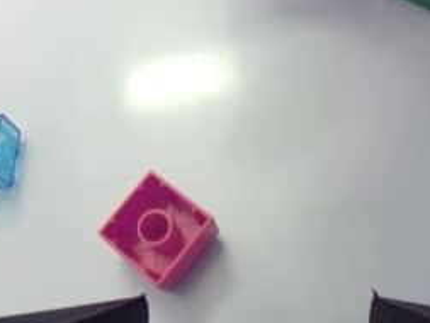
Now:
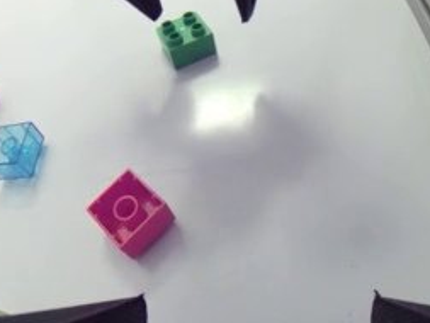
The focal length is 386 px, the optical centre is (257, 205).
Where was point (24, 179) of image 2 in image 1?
[1, 190]
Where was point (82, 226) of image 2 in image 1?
[87, 249]
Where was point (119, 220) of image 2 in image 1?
[147, 244]
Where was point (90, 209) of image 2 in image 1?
[104, 233]
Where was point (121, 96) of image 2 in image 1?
[117, 70]
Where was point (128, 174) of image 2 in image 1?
[151, 178]
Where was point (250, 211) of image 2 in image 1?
[313, 214]
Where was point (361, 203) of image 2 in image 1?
out of view
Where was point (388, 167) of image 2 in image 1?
out of view
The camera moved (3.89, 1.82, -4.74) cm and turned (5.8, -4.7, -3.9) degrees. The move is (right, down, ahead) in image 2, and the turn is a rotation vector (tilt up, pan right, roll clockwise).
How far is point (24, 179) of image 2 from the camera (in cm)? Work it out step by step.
In image 1: (1, 190)
Lens distortion: too large to triangulate
Depth by eye ~ 22.2 cm
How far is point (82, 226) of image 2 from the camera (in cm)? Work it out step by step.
In image 1: (87, 249)
Lens distortion: too large to triangulate
Depth by eye ~ 20.5 cm
